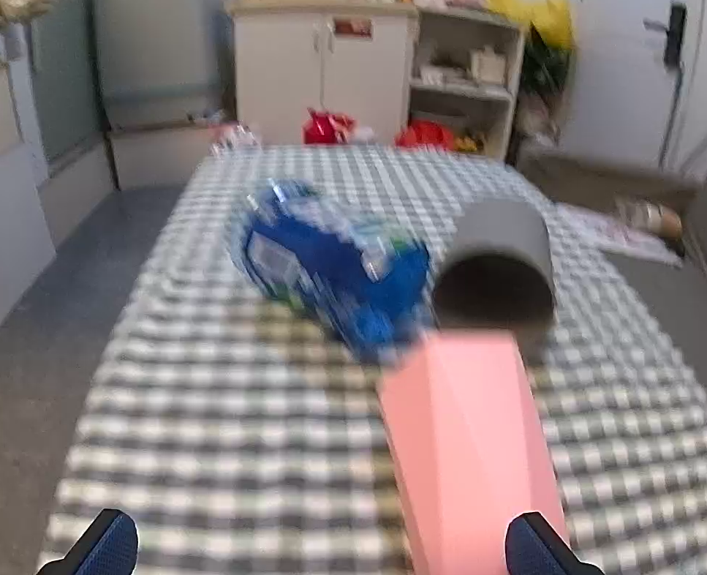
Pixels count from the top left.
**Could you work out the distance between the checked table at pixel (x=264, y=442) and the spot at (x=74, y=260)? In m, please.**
1.438 m.

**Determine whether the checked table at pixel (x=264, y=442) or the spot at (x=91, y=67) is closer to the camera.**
The checked table at pixel (x=264, y=442).

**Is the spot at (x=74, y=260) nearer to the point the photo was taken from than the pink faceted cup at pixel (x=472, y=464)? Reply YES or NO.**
NO.

